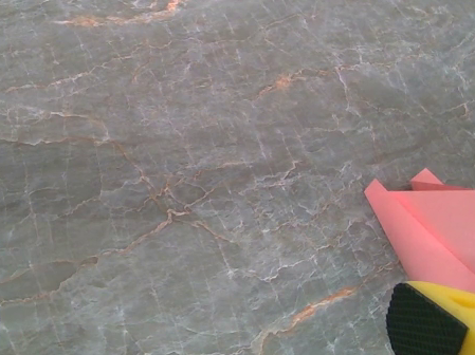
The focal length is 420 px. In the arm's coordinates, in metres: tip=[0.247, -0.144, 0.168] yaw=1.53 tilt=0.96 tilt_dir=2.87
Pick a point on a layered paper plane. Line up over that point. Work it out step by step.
Layered paper plane: at (439, 236)
Going straight down, the gripper lands at: (105, 336)
Gap right in the picture ≈ 0.214 m
Gap up in the picture ≈ 0.062 m
Picture right, in the arm's axes = (cos(yaw), sin(yaw)) = (cos(1.53), sin(1.53)) = (0.041, 0.999)
Picture up, in the arm's axes = (-sin(yaw), cos(yaw)) = (-0.999, 0.041)
Move = gap right · picture right + gap up · picture up = 0.214 · (0.041, 0.999) + 0.062 · (-0.999, 0.041) = (-0.053, 0.216) m
Target = tip + move = (0.247, -0.144) + (-0.053, 0.216) = (0.194, 0.072) m
Length of the move = √((-0.053)² + 0.216²) = 0.222 m
Lined up to begin with (within 0.02 m)? 0.222 ≥ 0.02, so no
